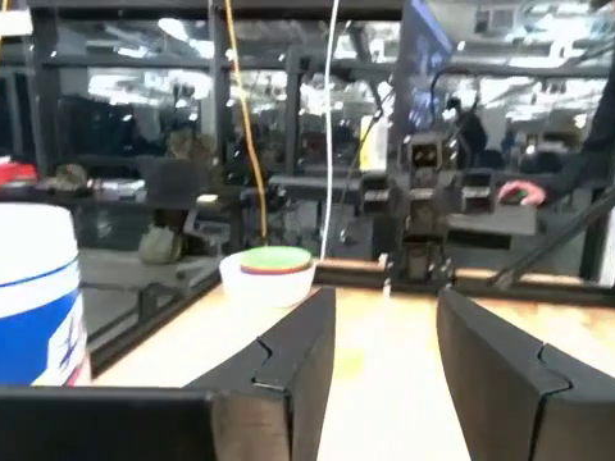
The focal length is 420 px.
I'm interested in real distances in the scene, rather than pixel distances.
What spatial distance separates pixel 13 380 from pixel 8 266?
0.07 m

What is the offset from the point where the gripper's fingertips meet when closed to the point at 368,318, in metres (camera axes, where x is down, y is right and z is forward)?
(0.121, 0.078, 0.552)

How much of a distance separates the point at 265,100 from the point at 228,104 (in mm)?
299

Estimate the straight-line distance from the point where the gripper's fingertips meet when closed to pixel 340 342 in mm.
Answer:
493

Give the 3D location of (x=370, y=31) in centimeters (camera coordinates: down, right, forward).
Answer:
(-160.7, 51.5, 331.1)

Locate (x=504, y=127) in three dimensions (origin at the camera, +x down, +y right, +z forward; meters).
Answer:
(-0.871, 1.658, 3.348)

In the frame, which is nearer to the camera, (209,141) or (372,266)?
(372,266)

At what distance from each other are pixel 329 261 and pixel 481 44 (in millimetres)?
3158

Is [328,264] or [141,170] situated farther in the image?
[141,170]

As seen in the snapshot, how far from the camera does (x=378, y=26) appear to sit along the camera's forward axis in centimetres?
329.7

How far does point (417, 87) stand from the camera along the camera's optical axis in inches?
46.32

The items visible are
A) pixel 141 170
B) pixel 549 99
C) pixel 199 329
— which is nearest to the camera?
pixel 199 329

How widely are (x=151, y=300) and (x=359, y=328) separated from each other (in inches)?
13.25

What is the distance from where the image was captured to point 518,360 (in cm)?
6.4

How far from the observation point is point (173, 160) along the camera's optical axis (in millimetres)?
2310

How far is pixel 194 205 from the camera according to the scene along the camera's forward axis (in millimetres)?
2242

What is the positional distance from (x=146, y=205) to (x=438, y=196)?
6.622 ft

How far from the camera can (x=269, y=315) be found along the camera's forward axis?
2.191ft

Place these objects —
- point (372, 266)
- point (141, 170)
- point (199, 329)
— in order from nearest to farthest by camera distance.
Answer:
1. point (199, 329)
2. point (372, 266)
3. point (141, 170)

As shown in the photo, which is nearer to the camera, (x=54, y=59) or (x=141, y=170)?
(x=141, y=170)

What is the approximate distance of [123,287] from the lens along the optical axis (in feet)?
10.20

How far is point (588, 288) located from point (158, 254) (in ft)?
10.79

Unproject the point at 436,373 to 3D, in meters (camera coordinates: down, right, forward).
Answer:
(0.178, 0.161, 0.501)

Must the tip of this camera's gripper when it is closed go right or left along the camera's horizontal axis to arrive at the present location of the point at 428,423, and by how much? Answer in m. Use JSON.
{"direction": "right", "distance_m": 0.103}

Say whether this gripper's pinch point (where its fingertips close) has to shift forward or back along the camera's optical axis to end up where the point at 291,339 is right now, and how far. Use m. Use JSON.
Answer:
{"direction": "back", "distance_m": 0.033}

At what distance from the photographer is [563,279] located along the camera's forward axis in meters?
0.80

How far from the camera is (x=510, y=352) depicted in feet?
0.22
